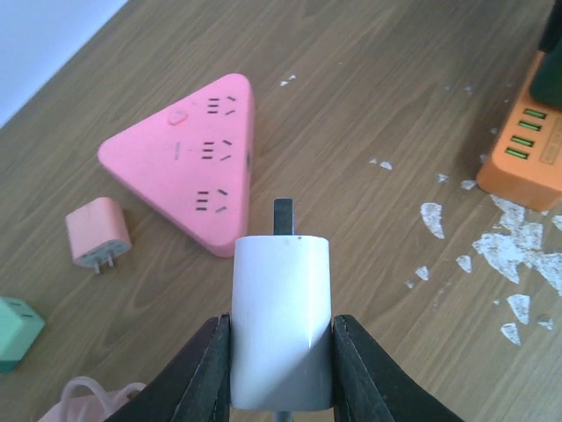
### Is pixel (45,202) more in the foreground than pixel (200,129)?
no

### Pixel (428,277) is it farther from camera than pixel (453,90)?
no

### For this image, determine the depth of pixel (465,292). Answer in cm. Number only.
21.6

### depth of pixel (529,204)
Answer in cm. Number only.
22.1

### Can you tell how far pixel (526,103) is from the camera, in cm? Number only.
21.9

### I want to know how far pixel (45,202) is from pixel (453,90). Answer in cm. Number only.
37.9

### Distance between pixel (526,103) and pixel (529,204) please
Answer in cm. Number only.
6.5

